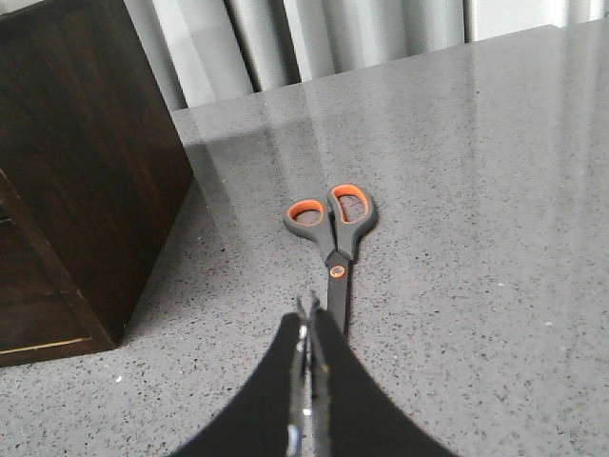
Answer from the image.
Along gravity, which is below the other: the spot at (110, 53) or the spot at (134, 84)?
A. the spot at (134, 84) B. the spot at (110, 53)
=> A
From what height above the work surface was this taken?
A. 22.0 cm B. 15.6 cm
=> A
